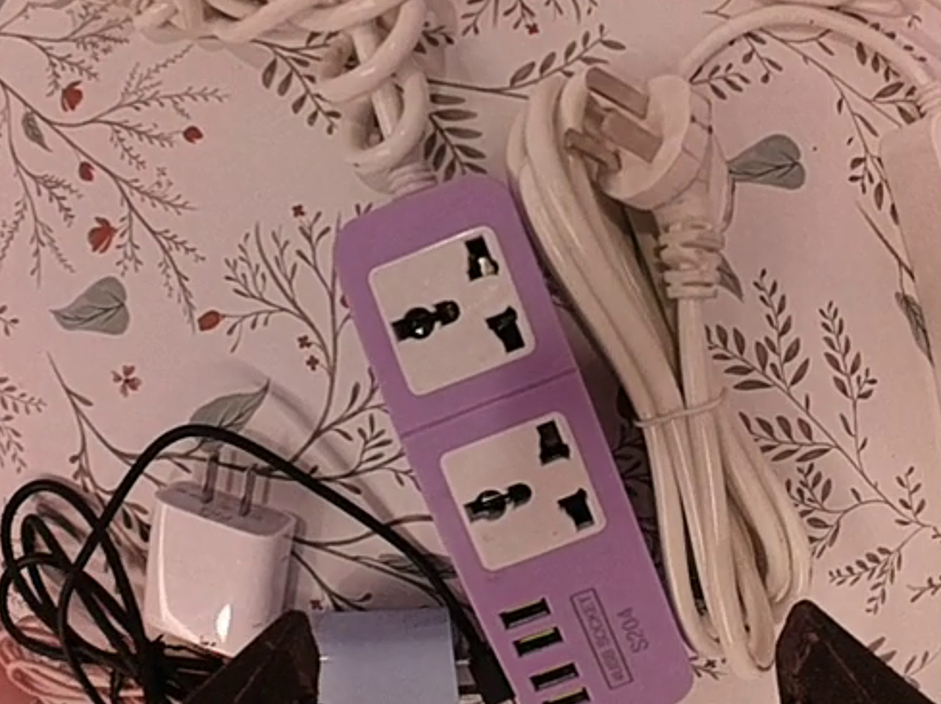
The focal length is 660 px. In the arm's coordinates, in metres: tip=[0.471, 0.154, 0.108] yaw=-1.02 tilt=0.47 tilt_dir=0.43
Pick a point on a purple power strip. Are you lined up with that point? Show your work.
Purple power strip: pixel (505, 441)
Going straight down, the gripper lands at: (530, 526)
Gap right in the picture ≈ -0.006 m
Gap up in the picture ≈ 0.023 m
Picture right, in the arm's axes = (cos(yaw), sin(yaw)) = (cos(-1.02), sin(-1.02)) = (0.523, -0.852)
Picture up, in the arm's axes = (-sin(yaw), cos(yaw)) = (0.852, 0.523)
Move = gap right · picture right + gap up · picture up = -0.006 · (0.523, -0.852) + 0.023 · (0.852, 0.523) = (0.016, 0.017) m
New position = tip + move = (0.471, 0.154) + (0.016, 0.017) = (0.487, 0.171) m
Distance to move = √(0.016² + 0.017²) = 0.023 m
Lined up (within 0.02 m)? 0.023 ≥ 0.02, so no
